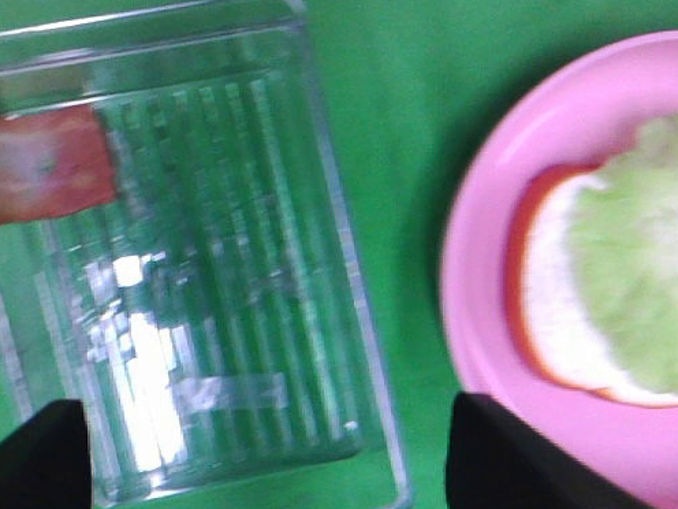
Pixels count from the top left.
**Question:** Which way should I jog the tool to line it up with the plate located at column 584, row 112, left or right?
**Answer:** Looks like right.

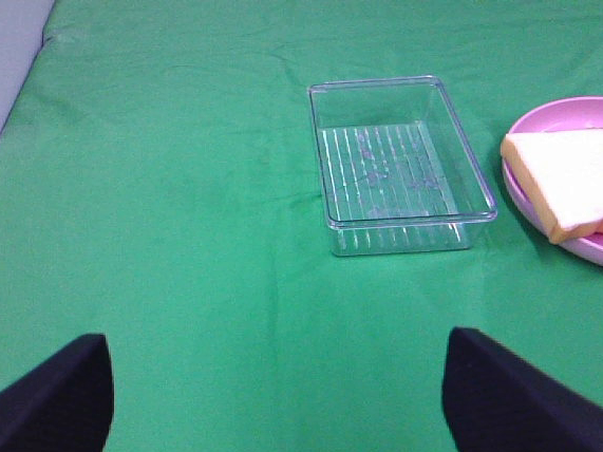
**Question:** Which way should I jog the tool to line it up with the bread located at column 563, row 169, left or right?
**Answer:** Looks like right.

